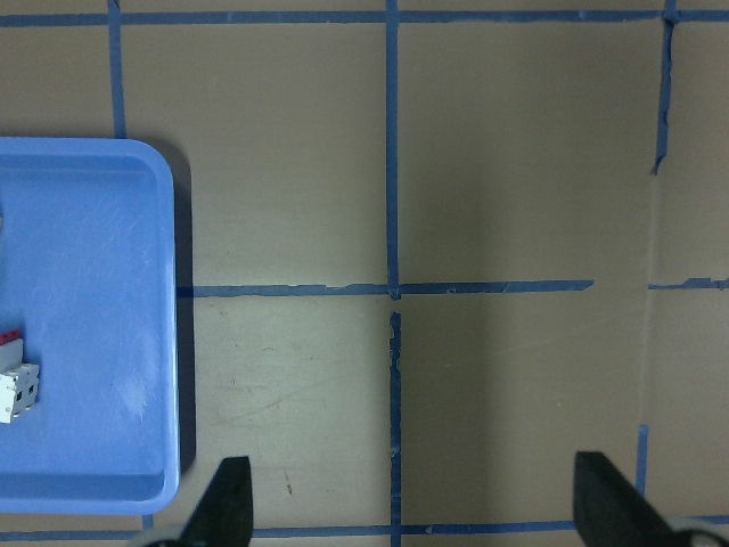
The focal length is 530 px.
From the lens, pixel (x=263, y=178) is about 47cm away.
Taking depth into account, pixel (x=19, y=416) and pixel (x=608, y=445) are 56cm apart.
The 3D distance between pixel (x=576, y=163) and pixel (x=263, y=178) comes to 28cm.
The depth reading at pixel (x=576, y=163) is 48cm.
